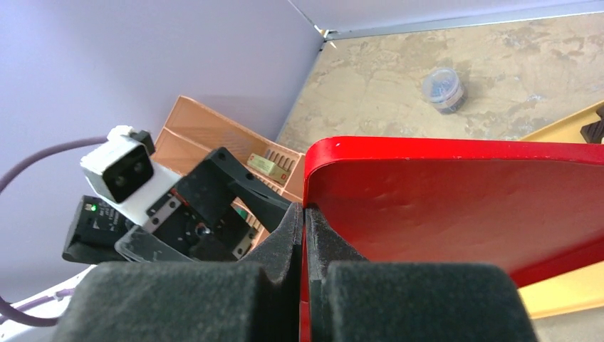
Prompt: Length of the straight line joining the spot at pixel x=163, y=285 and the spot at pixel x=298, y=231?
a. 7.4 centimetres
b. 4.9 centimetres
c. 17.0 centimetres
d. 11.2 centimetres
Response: a. 7.4 centimetres

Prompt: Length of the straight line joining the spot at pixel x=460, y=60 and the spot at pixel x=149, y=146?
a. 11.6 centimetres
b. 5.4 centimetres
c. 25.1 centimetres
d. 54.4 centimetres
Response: d. 54.4 centimetres

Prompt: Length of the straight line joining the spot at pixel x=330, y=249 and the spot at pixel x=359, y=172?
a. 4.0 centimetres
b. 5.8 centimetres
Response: b. 5.8 centimetres

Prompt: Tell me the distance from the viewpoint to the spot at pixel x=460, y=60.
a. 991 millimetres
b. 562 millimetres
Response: b. 562 millimetres

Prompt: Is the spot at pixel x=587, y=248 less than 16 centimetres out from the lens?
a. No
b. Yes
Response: a. No

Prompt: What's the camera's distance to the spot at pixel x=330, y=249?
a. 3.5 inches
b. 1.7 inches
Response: a. 3.5 inches

